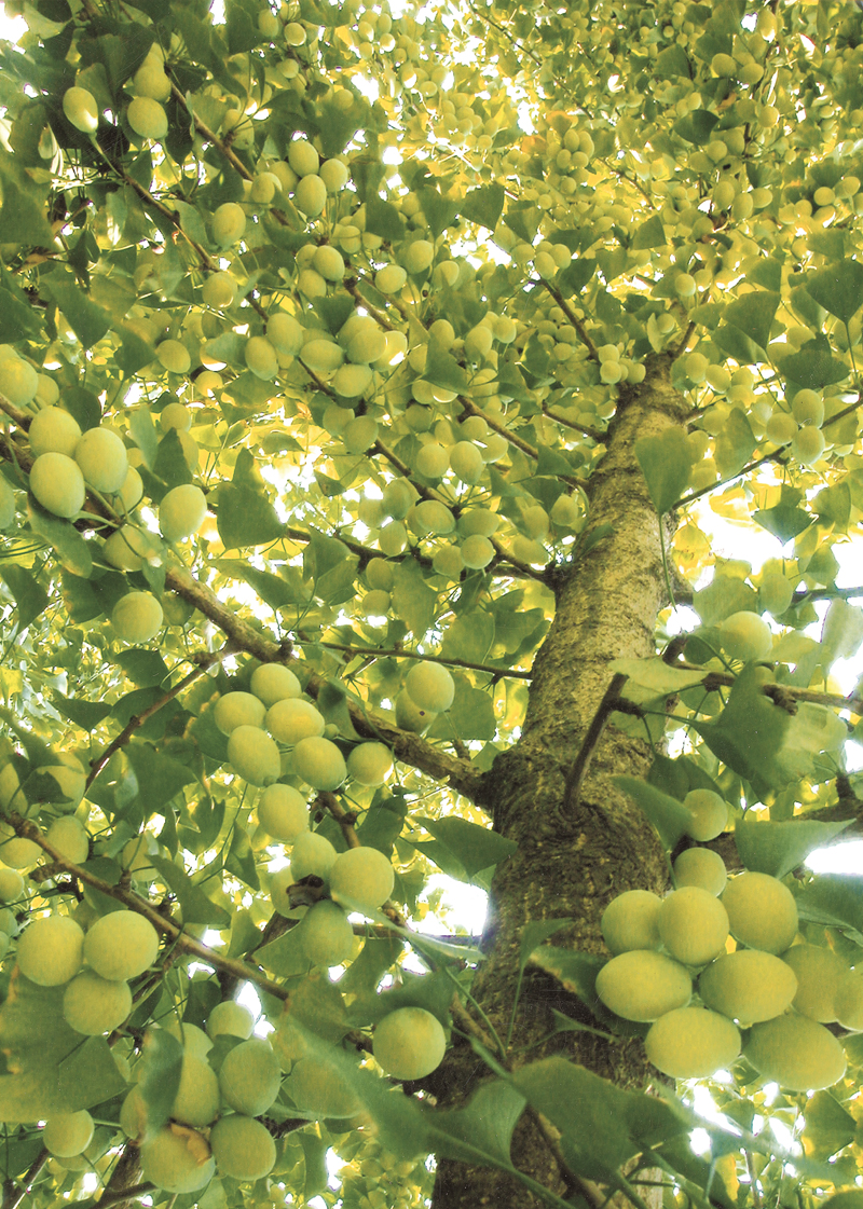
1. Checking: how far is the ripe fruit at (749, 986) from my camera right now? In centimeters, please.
27.2 cm
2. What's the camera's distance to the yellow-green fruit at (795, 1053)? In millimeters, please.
277 mm
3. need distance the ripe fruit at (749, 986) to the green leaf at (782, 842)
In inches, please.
1.6 in
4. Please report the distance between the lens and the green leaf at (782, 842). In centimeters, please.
29.2 cm
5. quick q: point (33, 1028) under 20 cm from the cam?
No
